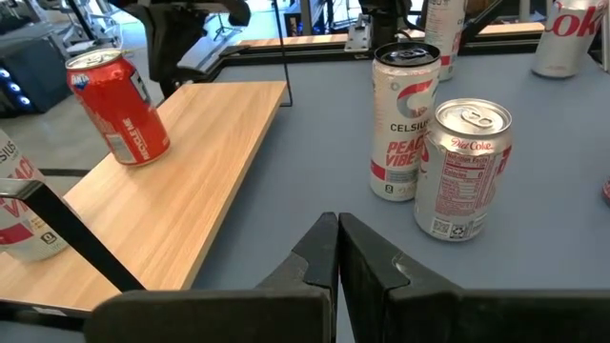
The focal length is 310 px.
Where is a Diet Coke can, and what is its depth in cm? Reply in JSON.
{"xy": [464, 169], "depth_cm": 23.2}
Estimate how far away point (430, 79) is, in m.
0.253
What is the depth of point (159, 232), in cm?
28.0
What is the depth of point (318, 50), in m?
0.708
